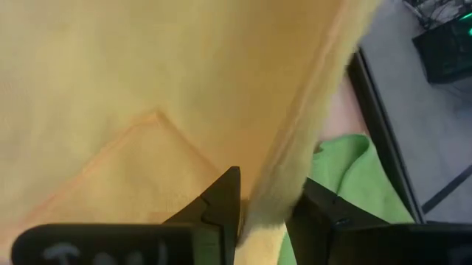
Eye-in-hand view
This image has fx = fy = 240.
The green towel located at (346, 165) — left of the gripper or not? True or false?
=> false
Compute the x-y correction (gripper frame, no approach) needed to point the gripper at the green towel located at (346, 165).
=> It's 0.114 m to the right and 0.074 m down.
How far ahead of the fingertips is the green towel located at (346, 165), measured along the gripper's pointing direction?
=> Still 0.146 m.
